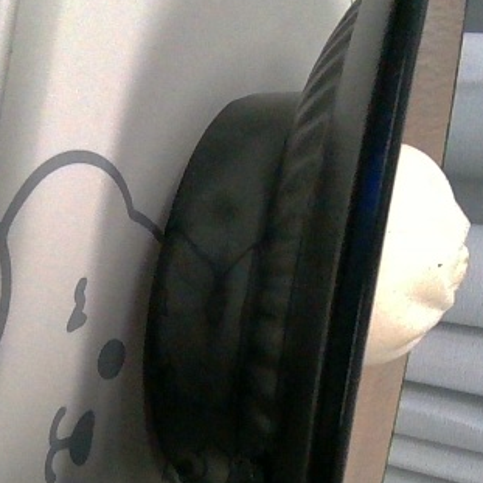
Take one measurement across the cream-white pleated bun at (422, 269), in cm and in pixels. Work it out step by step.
Actual size: about 4.1 cm
Edge pixels: (408, 351), (440, 169)
Size in pixels = sqrt((440 - 408)^2 + (351 - 169)^2) = 185 px
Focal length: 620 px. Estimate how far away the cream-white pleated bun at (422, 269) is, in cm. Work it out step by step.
Distance = focal length * actual size / size in pixels = 620 * 4.1 / 185 = 13.7 cm
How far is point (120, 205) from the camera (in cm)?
12.7
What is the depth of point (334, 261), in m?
0.07
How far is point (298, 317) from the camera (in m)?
0.08
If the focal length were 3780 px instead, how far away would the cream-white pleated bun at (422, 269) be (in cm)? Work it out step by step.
Distance = focal length * actual size / size in pixels = 3780 * 4.1 / 185 = 83.8 cm
